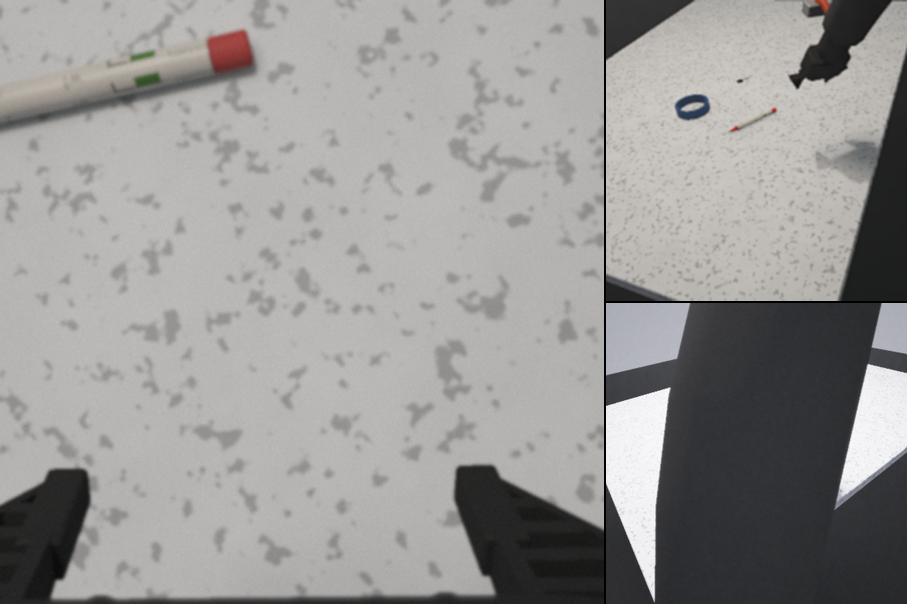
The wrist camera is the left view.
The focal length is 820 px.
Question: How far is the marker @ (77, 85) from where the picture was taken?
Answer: The distance between the lens and the marker @ (77, 85) is 29.1 cm.

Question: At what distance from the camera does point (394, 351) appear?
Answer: Measured from the camera, point (394, 351) is 27.6 cm away.

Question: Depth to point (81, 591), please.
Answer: From the lens, point (81, 591) is about 27.0 cm away.

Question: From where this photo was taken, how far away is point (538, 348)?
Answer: The photo places point (538, 348) at a depth of 27.3 cm.

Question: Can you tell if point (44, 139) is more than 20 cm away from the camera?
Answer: Yep

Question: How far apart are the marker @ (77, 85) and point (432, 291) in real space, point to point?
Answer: The Euclidean distance from the marker @ (77, 85) to point (432, 291) measures 14.5 cm.

